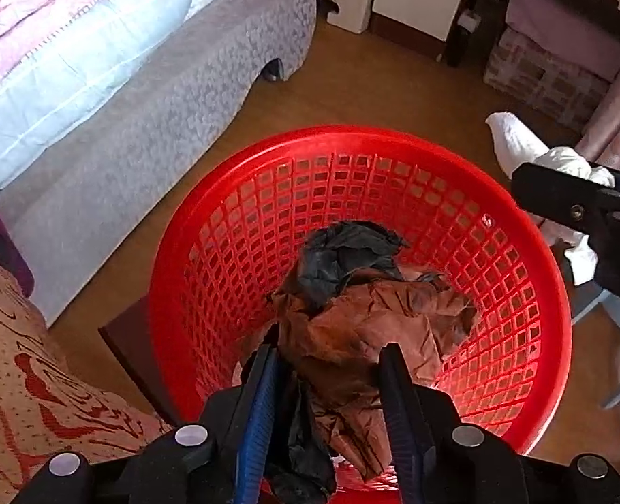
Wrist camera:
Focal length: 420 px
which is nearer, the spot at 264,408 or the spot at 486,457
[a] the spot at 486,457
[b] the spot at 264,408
a
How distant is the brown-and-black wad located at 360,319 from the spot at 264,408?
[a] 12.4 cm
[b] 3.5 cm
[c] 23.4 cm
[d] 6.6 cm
b
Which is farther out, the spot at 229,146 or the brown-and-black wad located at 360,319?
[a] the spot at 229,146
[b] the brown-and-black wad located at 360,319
a
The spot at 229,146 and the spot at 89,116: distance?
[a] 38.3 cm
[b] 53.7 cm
a
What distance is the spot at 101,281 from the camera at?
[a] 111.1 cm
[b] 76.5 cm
b
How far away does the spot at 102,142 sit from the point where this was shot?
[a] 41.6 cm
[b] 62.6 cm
b
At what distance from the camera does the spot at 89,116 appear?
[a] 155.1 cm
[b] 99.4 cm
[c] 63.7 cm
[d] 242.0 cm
c
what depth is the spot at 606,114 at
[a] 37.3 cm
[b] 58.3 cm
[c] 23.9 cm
b
